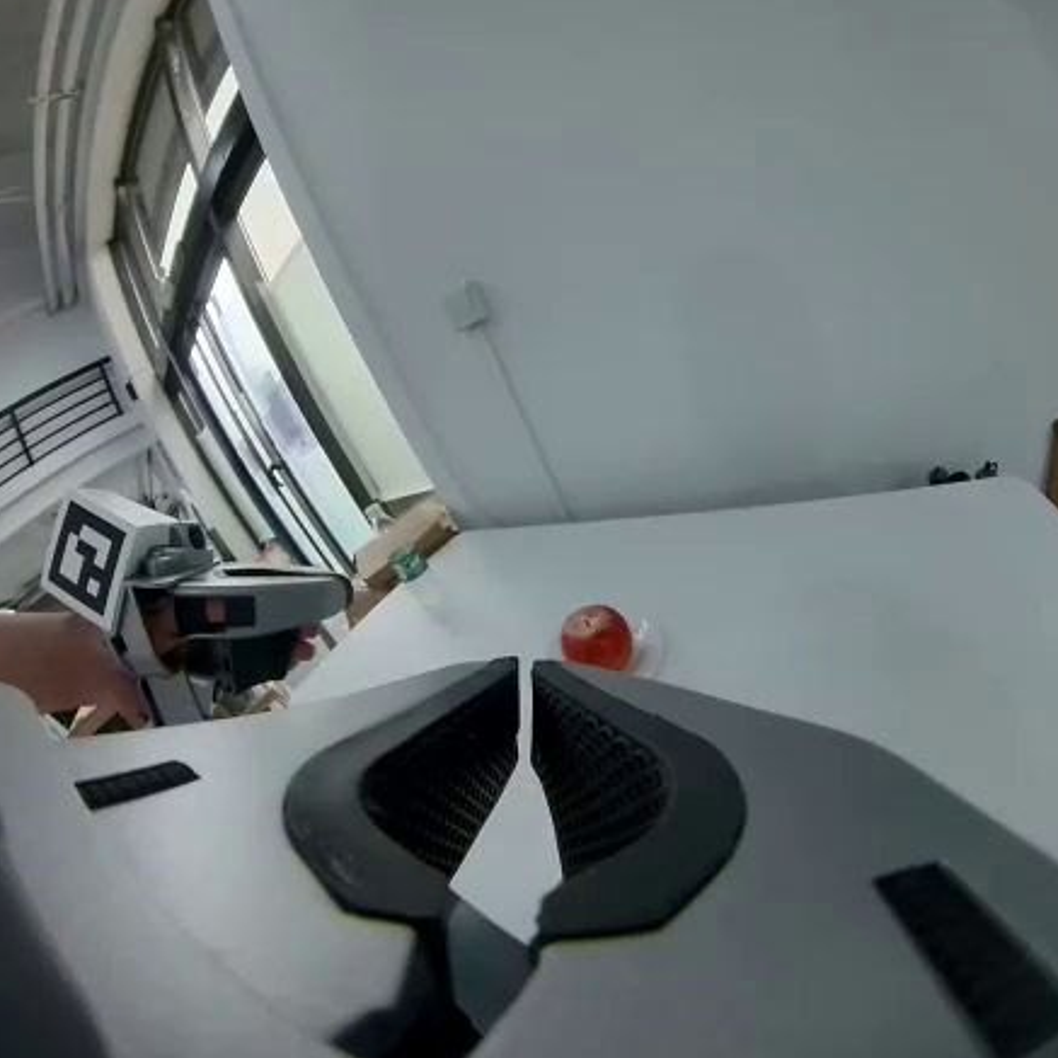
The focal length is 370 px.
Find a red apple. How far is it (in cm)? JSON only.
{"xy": [596, 633], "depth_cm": 36.2}
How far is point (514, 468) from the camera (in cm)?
85.7
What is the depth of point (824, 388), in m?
0.482
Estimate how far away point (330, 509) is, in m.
2.046
